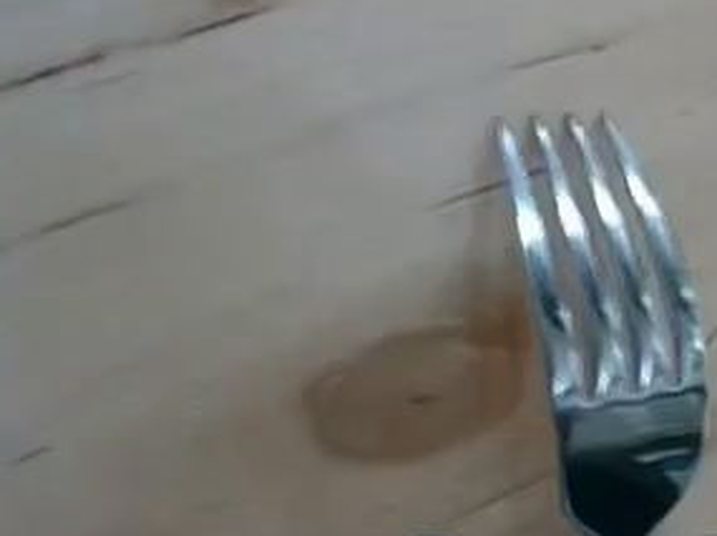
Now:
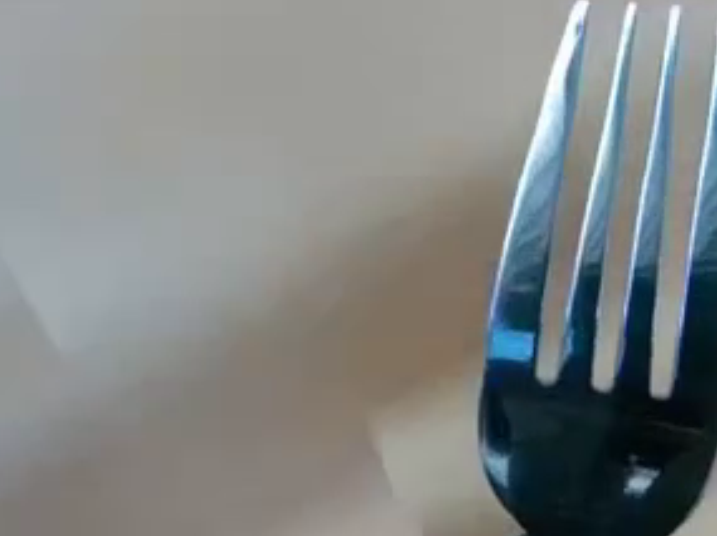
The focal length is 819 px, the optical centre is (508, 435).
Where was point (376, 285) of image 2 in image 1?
out of view
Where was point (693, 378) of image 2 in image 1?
moved
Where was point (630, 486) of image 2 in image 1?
moved
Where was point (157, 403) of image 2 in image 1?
out of view
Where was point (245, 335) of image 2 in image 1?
out of view
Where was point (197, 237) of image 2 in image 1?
out of view
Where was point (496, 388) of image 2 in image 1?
moved
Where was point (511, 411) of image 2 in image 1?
moved
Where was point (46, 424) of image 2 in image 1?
out of view
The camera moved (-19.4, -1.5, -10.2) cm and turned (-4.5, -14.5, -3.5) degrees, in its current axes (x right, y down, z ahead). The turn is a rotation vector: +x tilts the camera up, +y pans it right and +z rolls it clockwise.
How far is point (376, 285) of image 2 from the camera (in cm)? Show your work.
Match in image 1: out of view, so can't triangulate
Depth ~ 16.2 cm
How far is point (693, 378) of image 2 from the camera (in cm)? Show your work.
Match in image 1: it moved, so can't triangulate
Depth ~ 9.7 cm
